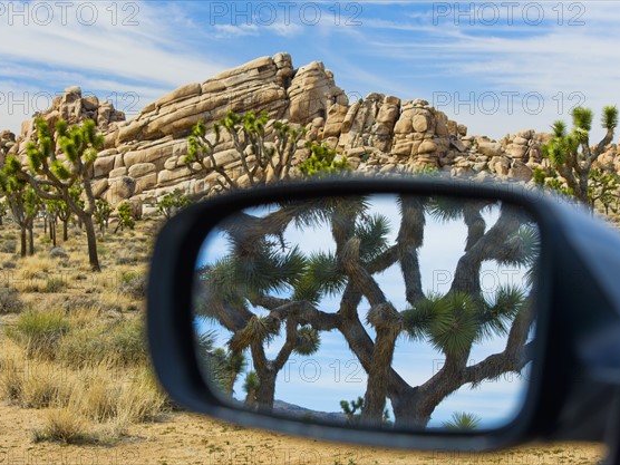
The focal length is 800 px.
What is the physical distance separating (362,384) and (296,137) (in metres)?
39.4

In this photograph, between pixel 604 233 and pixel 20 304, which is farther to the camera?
pixel 20 304

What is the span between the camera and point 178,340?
7.15ft

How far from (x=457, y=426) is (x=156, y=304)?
0.90 m

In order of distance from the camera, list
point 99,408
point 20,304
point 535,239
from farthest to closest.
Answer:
1. point 20,304
2. point 99,408
3. point 535,239

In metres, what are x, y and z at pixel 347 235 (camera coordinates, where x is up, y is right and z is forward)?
(-0.01, 0.12, 2.50)

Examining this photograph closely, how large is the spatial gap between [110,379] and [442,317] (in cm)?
944

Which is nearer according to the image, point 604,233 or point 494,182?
point 604,233

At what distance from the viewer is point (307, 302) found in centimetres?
252

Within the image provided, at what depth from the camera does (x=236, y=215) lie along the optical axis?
2.59m

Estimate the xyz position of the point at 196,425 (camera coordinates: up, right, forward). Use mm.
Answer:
(-2300, -1349, 9578)

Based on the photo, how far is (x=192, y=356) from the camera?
222cm

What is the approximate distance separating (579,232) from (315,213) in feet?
4.26

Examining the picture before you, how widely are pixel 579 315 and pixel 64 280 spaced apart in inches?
986

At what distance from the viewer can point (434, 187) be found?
78.2 inches

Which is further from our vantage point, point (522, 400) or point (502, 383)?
point (502, 383)

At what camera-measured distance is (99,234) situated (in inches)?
2422

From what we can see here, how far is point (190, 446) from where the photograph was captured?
8530 mm

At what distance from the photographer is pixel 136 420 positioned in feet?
31.0

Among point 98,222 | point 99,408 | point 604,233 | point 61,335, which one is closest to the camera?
point 604,233

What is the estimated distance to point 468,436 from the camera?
1563mm

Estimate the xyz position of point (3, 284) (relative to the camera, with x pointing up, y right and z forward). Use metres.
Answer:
(-1.46, -8.55, 22.49)

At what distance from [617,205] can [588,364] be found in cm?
6391
